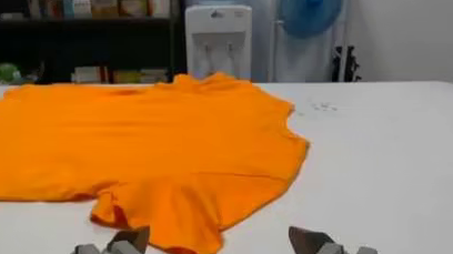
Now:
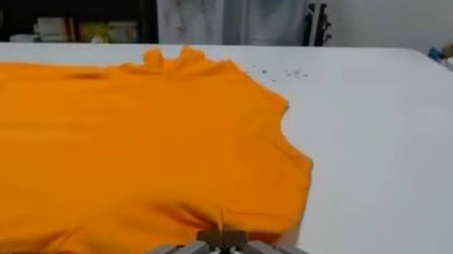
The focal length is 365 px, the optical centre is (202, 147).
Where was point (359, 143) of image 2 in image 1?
[394, 173]
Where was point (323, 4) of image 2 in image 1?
[350, 47]
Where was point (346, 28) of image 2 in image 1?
[377, 70]
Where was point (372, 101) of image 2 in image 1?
[406, 131]
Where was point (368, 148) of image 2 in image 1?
[404, 177]
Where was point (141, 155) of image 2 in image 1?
[165, 184]
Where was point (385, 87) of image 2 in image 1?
[420, 118]
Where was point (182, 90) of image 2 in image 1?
[208, 124]
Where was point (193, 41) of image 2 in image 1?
hidden
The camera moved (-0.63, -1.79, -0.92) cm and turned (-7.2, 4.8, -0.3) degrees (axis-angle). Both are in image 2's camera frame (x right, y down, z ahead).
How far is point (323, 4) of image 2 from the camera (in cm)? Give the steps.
Match in image 1: (350, 47)
Lens distortion: small
Without the rotation = (350, 47) rotated by (7.2, -4.8, 0.3) degrees = (322, 0)
Shift in y = 0 − 4 = -4 px, too small to triangulate
Estimated depth ≈ 187.8 cm
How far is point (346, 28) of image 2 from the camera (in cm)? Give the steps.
Match in image 1: (377, 70)
Lens distortion: small
Without the rotation = (377, 70) rotated by (7.2, -4.8, 0.3) degrees = (346, 25)
Shift in y = 25 − 28 = -3 px, too small to triangulate
Estimated depth ≈ 201.8 cm
